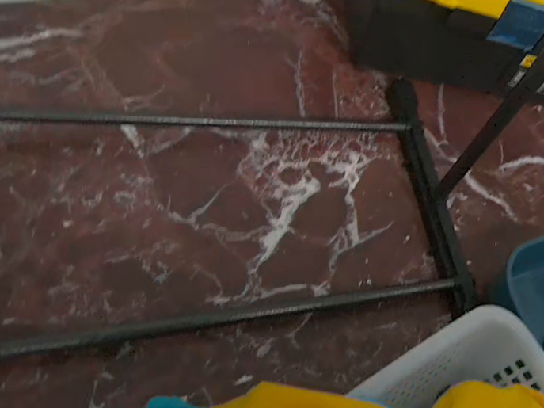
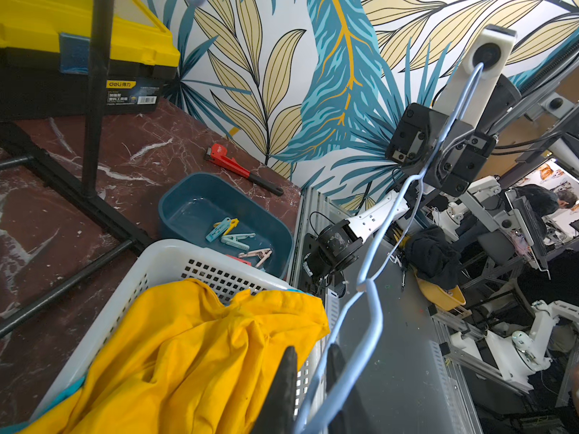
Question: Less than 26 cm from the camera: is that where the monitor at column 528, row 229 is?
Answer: nope

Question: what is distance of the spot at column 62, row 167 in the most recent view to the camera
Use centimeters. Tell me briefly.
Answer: Roughly 42.0 cm.

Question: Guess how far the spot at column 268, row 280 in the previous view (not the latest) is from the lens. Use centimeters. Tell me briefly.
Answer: Roughly 49.9 cm from the viewpoint.

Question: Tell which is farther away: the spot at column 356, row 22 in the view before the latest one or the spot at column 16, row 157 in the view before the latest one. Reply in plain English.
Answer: Looks like the spot at column 356, row 22 in the view before the latest one.

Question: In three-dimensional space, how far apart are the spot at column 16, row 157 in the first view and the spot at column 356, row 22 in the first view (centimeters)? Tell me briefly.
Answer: Approximately 37.0 cm.

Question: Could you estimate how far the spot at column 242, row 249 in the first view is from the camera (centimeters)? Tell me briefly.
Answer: 50.7 cm or so.

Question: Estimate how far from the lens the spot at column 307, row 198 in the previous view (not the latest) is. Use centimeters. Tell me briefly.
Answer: Around 54.9 cm.

